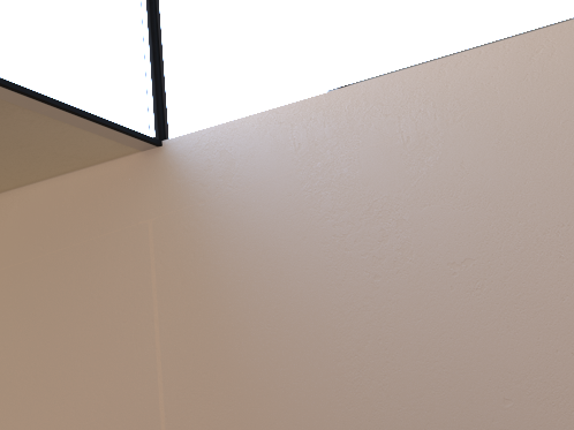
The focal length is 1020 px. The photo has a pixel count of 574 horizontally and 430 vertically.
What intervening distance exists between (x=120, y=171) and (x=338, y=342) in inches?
35.3

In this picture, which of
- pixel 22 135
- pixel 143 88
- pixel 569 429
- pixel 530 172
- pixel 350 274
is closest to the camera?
pixel 569 429

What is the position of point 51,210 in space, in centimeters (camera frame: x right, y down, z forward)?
(-70, -1, 312)

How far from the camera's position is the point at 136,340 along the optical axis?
2844mm

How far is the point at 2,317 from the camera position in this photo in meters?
3.12

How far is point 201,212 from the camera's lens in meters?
2.83

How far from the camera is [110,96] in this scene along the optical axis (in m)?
2.89

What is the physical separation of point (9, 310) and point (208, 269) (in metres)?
0.71

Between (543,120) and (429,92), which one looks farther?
(429,92)

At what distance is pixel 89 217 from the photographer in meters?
3.03

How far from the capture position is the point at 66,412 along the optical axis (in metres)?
2.92

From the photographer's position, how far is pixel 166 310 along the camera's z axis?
2.81 metres

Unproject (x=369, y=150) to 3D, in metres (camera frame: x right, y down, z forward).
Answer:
(0.21, -0.16, 2.60)

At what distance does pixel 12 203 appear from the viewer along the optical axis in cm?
321

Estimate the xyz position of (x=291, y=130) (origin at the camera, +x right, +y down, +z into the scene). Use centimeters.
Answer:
(1, -23, 274)

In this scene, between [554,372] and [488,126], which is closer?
[554,372]

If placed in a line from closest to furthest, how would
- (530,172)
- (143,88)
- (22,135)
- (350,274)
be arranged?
(530,172), (350,274), (22,135), (143,88)

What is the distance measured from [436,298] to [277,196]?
21.4 inches

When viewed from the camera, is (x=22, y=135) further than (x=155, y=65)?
No

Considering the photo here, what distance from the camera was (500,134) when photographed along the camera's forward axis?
2416 mm

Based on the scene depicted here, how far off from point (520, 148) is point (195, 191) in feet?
3.07

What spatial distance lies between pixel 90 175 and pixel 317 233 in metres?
0.81

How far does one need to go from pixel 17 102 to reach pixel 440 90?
3.42 ft
